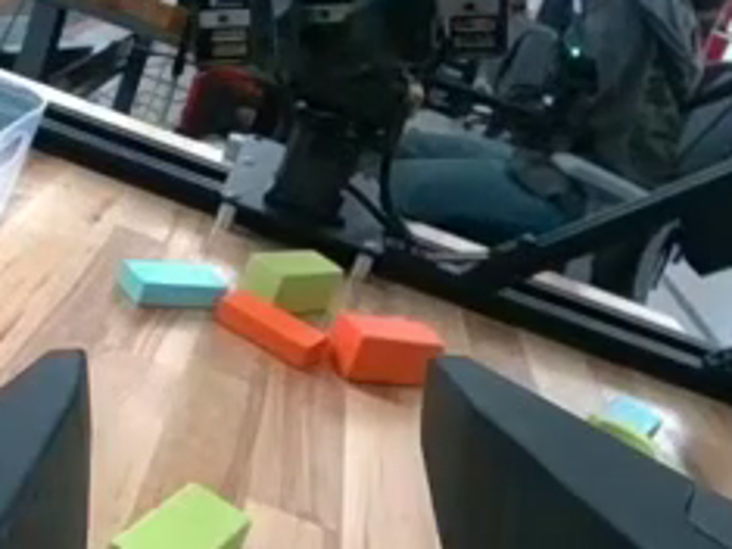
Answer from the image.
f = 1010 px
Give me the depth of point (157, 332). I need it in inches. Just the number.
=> 21.1
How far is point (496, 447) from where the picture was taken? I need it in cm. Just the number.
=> 9.1
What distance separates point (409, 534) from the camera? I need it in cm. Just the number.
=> 45.4
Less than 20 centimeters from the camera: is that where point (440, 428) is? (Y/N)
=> Y
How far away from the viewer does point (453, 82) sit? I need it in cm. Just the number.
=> 63.1
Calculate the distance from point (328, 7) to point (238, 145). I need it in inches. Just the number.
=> 9.8
